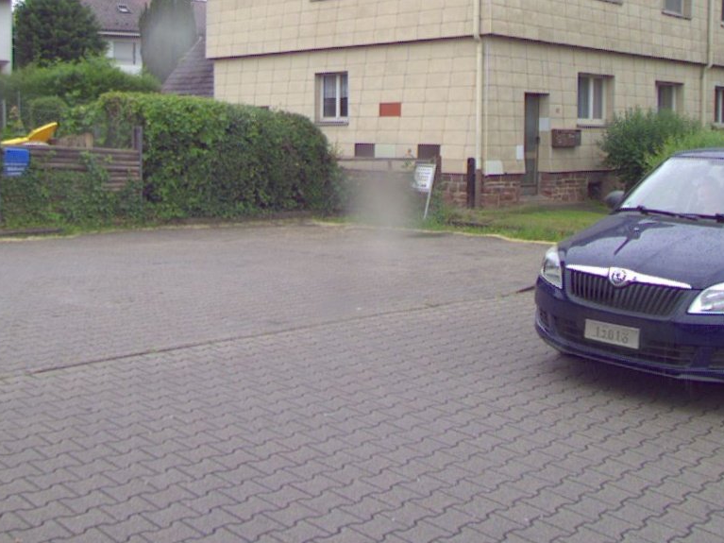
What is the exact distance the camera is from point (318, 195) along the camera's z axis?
18090 millimetres

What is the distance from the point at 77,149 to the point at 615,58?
41.1ft

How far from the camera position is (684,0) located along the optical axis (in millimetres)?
23724

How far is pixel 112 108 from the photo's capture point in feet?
51.9

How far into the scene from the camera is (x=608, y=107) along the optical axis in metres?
21.5

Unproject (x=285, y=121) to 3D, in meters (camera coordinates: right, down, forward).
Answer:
(-1.47, -2.76, 17.71)

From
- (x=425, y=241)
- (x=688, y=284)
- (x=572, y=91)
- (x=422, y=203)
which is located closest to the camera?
(x=688, y=284)

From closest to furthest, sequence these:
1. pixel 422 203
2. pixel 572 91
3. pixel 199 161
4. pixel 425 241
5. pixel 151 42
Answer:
pixel 425 241, pixel 199 161, pixel 422 203, pixel 572 91, pixel 151 42

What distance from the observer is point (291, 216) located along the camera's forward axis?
57.4ft

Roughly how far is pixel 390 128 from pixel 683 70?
887 cm

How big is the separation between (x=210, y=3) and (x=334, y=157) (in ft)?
21.4

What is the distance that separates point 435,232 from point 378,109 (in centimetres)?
403

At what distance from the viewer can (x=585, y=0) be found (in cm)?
1966

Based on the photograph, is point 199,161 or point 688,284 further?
point 199,161

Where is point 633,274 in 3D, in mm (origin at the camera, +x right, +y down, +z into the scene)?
(1535, -1, 5601)

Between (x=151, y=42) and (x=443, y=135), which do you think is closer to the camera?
(x=443, y=135)

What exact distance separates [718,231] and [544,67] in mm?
13615

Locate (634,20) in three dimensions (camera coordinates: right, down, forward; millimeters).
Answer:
(6058, -5416, 21309)

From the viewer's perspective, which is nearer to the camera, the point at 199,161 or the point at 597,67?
the point at 199,161

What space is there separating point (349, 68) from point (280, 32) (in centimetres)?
208

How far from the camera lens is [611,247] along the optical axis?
590cm

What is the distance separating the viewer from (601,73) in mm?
21223

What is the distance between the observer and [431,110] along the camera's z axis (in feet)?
60.7
